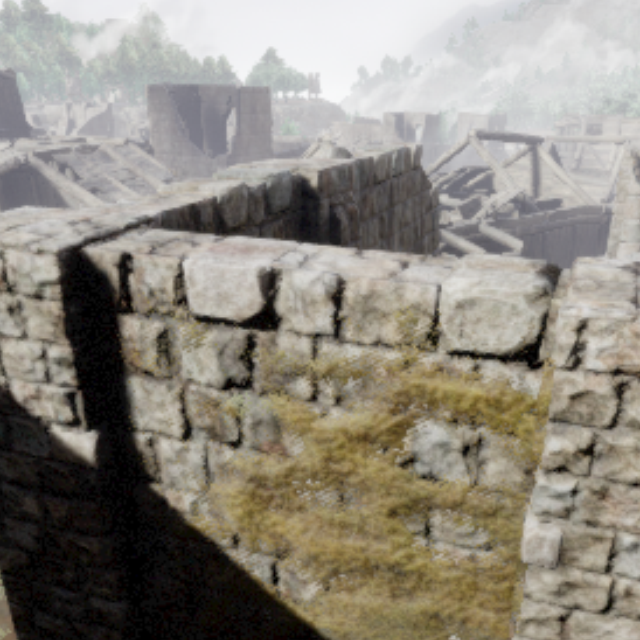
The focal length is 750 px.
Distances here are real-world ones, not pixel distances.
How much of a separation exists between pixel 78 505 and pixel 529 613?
3.71 m

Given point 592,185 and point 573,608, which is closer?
point 573,608

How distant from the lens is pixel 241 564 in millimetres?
5964

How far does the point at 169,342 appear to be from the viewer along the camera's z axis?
5.66 meters

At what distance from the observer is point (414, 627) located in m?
5.49

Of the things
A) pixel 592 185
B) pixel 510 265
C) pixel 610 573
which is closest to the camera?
pixel 610 573

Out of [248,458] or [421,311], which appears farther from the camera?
[248,458]

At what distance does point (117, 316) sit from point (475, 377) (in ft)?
8.86

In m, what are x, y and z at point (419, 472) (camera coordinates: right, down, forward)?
(0.71, 1.08, 5.17)

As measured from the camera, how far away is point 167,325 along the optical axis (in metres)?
5.63

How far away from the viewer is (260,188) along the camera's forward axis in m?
8.96

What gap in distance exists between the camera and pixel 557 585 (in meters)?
4.64

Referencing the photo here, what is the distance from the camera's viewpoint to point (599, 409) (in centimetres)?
426

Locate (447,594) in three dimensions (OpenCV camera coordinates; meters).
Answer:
(0.96, 2.05, 5.30)

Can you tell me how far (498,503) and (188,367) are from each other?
2.48 meters

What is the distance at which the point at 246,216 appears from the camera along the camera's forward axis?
8612mm

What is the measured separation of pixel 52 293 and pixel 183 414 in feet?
4.08

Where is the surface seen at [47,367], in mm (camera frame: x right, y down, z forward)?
(-2032, 390, 5794)

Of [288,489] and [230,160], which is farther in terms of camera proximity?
[230,160]

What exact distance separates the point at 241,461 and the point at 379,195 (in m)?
8.32

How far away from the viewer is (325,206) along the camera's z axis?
10.2 m

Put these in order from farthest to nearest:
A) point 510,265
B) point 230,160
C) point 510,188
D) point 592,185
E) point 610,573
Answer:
point 230,160 > point 592,185 > point 510,188 > point 510,265 > point 610,573

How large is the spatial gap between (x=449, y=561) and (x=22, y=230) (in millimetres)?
4068
